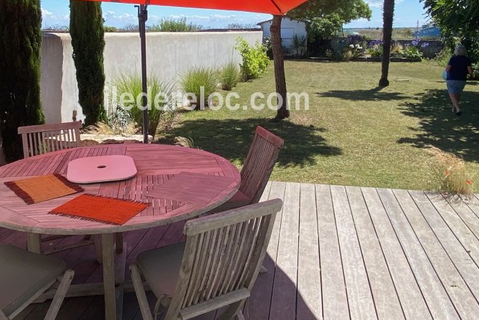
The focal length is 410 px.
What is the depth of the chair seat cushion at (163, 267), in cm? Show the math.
Edge pixels: (169, 244), (169, 298)
Real size ≈ 26.7 cm
Size in the image = 298 - 244 = 54 px
Distance = focal length · real size / size in the image = 410 · 26.7 / 54 = 202.7 cm
